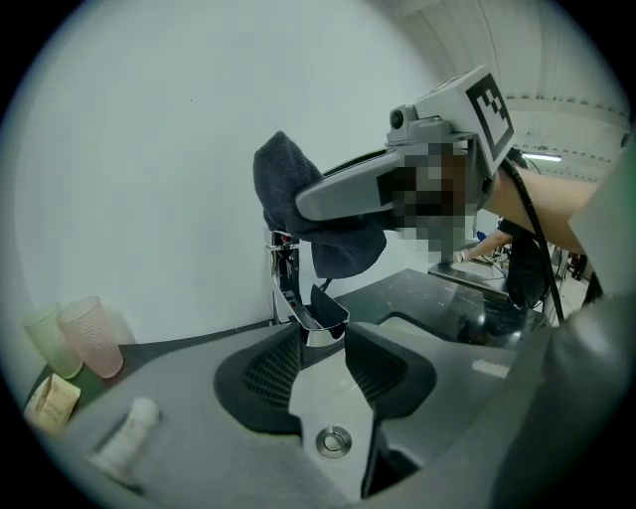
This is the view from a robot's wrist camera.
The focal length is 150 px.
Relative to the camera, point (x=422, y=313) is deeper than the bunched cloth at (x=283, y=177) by 155 millimeters.
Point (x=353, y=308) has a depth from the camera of 302 millimeters.
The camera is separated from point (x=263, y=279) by 252 millimeters.
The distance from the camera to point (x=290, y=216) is 113 millimeters.
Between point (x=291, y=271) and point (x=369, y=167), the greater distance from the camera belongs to point (x=291, y=271).
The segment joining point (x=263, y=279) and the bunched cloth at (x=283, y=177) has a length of 194 millimeters.
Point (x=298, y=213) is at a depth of 113 millimeters.
